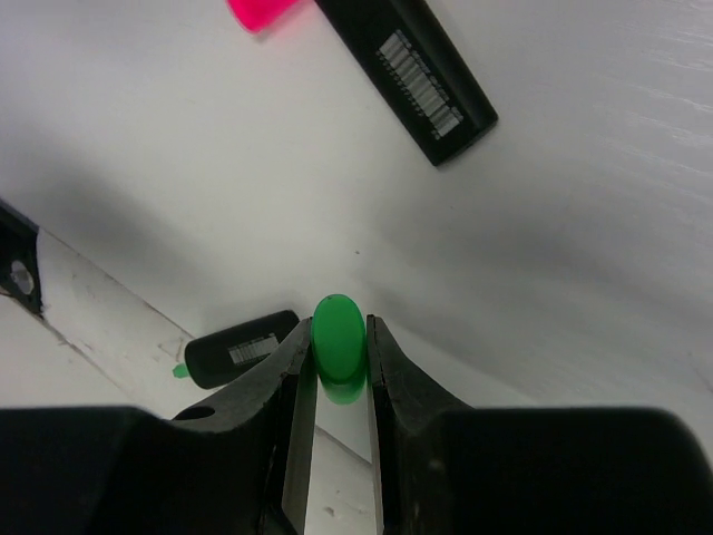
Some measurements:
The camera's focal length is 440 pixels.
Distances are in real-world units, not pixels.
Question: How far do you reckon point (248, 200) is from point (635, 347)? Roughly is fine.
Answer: 15 cm

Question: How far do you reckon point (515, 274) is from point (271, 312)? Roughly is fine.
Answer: 11 cm

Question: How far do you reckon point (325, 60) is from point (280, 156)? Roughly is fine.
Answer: 4 cm

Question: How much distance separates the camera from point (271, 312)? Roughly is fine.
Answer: 21 cm

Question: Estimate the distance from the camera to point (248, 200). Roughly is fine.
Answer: 19 cm

